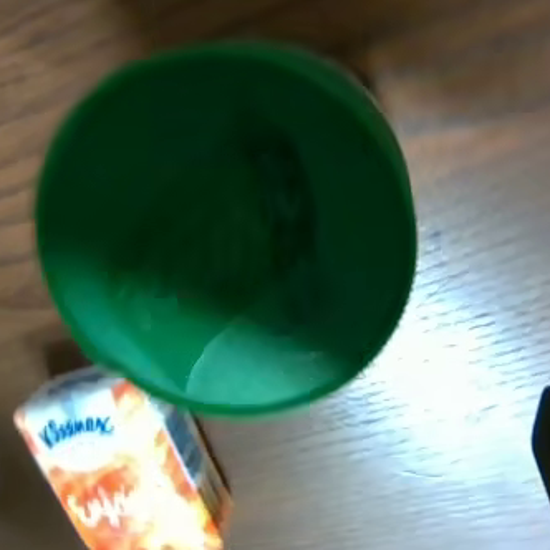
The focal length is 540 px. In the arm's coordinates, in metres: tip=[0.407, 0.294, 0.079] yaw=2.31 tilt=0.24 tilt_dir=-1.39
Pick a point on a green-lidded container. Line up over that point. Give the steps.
Green-lidded container: at (184, 308)
Spot straight below the gripper: (266, 400)
Offset right in the image ≈ -0.016 m
Offset up in the image ≈ 0.018 m
Image right, in the arm's axes = (cos(yaw), sin(yaw)) = (cos(2.31), sin(2.31)) = (-0.674, 0.739)
Image up, in the arm's axes = (-sin(yaw), cos(yaw)) = (-0.739, -0.674)
Move = offset right × image right + offset up × image up = -0.016 × (-0.674, 0.739) + 0.018 × (-0.739, -0.674) = (-0.003, -0.024) m
New position = tip + move = (0.407, 0.294) + (-0.003, -0.024) = (0.404, 0.270) m
Length of the move = √((-0.003)² + (-0.024)²) = 0.024 m
Lined up before moving (within 0.02 m)? 0.024 ≥ 0.02, so no
